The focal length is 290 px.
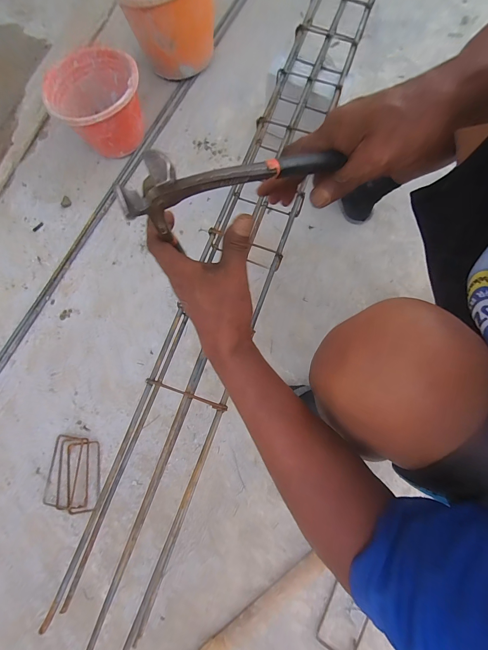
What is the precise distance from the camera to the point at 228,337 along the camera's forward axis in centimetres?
25.7

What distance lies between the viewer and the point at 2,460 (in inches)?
27.89

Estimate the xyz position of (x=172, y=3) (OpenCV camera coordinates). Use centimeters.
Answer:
(-19.6, -88.0, 80.3)

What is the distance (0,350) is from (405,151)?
37.36 inches

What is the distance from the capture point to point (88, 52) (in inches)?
31.66

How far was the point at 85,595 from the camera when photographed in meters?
0.639

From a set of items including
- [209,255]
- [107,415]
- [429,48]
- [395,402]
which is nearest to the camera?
[395,402]

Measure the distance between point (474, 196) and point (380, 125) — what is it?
313 mm

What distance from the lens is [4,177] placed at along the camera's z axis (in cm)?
89.1

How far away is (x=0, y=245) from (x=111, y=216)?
0.328m

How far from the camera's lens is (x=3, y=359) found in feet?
2.490

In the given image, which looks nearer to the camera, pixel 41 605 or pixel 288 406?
pixel 288 406

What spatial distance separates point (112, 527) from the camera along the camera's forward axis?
67.1 centimetres

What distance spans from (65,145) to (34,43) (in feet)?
1.677

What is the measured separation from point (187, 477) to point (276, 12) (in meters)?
1.539

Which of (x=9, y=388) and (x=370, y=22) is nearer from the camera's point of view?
(x=9, y=388)

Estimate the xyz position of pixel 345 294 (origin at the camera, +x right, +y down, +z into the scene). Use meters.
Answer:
(0.293, -0.087, 0.847)

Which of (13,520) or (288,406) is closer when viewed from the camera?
(288,406)

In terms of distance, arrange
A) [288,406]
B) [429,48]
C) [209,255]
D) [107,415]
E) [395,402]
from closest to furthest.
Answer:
1. [395,402]
2. [288,406]
3. [209,255]
4. [107,415]
5. [429,48]

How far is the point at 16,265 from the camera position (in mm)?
821

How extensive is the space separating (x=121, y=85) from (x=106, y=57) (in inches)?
2.93

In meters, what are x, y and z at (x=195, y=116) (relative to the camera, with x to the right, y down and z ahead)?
(-0.156, -0.679, 0.957)

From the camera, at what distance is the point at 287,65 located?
0.686 m
